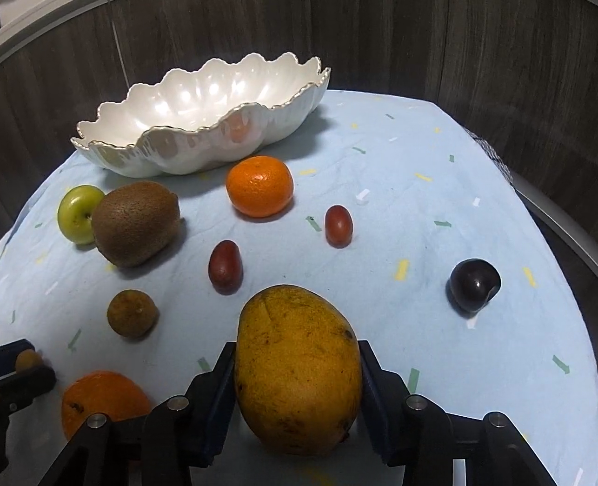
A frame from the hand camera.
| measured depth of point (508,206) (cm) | 19 |
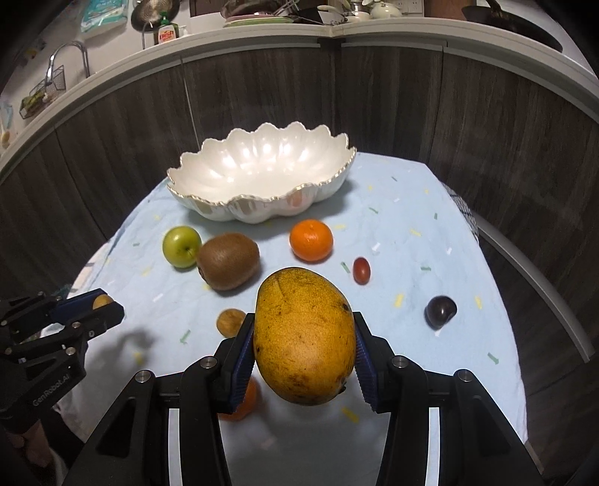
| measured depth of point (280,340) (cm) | 9 |
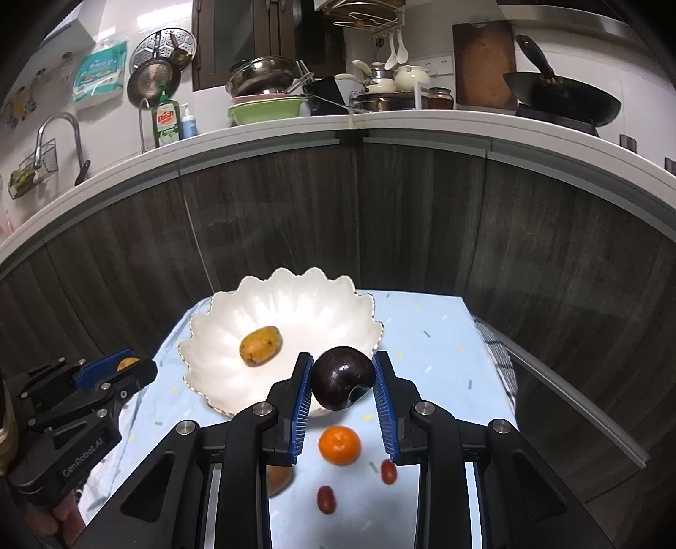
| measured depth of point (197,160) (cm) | 43 |
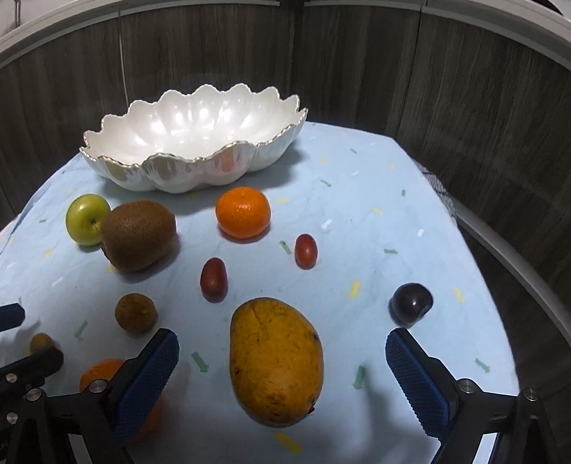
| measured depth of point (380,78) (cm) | 43 |
